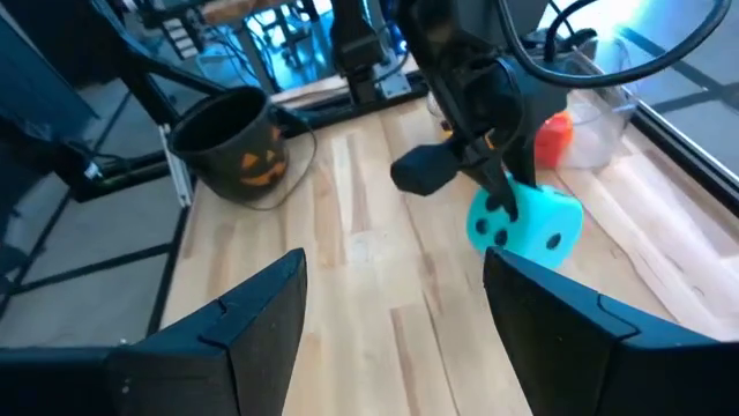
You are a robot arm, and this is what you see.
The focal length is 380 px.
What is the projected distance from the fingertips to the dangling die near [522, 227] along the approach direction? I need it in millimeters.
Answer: 217 millimeters
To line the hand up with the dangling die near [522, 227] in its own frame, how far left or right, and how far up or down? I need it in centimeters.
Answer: 12.9 centimeters right; 8.3 centimeters down
